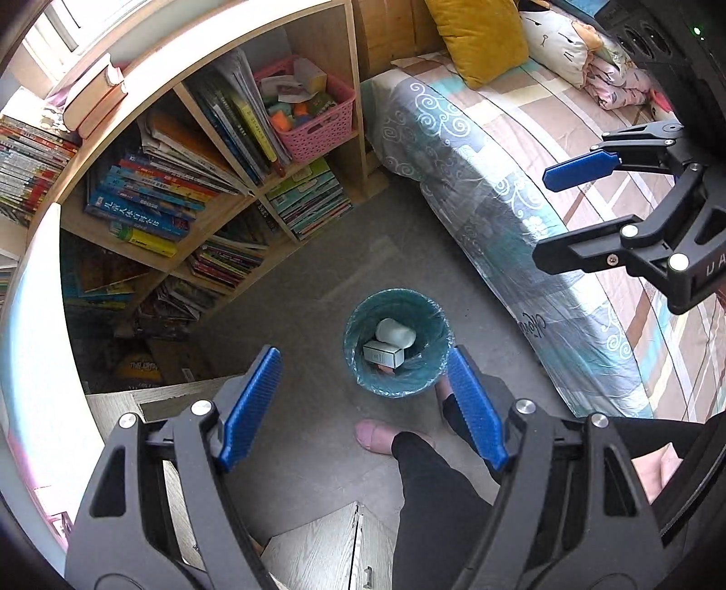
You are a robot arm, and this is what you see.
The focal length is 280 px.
Estimate the camera's range to the point at 254,472. Use mm. Return JSON.
=> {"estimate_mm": 758}
Depth reading at the point at 557,282? Use mm. Return JSON.
=> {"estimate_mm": 471}
In this picture, how far from the camera is the point at 537,107? Use mm. Return JSON.
=> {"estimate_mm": 526}
Range to the point at 165,127? Use mm. Return JSON.
=> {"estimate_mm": 318}
Could you work out the distance between the point at 557,282 and the point at 389,352? Use mm. Return JSON.
=> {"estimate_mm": 456}
What is the depth value of the point at 154,162? Use mm. Return JSON.
=> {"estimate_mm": 344}
the depth at the point at 212,440? Use mm. Return JSON.
=> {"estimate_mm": 62}
